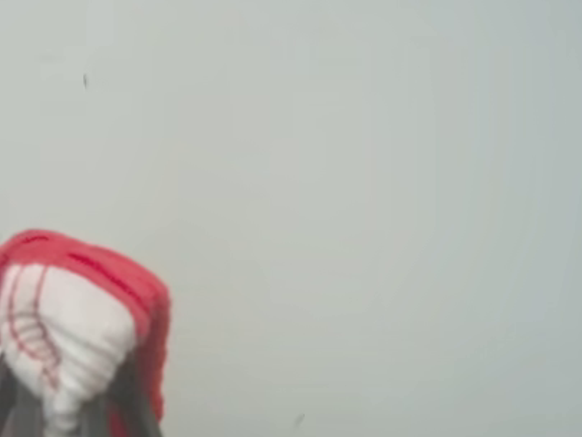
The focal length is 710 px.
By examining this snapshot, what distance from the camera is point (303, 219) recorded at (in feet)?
1.729

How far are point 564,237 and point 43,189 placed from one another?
14.88 inches

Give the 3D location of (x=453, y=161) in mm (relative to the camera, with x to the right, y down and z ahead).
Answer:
(98, -33, 501)

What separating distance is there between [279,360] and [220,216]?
0.119 m

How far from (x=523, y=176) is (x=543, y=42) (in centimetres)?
7.7

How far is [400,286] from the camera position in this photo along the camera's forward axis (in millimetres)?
518

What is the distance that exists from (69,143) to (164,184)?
0.295ft

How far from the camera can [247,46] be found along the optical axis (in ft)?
1.712

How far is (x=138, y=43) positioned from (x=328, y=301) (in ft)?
0.776

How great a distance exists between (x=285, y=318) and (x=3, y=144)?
11.02 inches

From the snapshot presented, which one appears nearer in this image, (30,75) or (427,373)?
(427,373)

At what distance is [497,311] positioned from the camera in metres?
0.505

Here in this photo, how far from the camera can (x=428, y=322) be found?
0.517 meters

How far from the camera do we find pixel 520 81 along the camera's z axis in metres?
0.487

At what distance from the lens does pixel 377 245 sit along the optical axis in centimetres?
51.9

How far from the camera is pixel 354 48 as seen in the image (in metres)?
0.506

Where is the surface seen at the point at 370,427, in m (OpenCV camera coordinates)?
(0.059, 0.154, 0.535)

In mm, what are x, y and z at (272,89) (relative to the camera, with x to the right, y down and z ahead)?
(-15, -88, 521)

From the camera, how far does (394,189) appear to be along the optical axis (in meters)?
0.511
